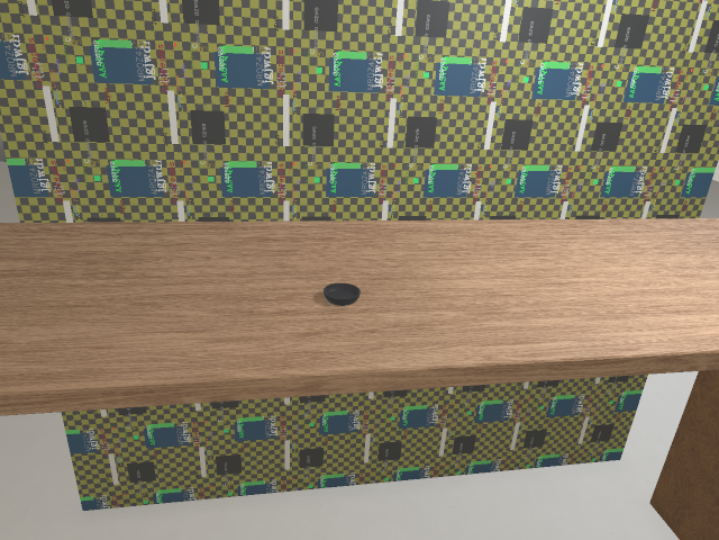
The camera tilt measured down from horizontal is 24°.
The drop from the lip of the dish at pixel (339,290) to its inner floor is 9 mm.
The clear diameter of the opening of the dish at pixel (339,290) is 48 mm.
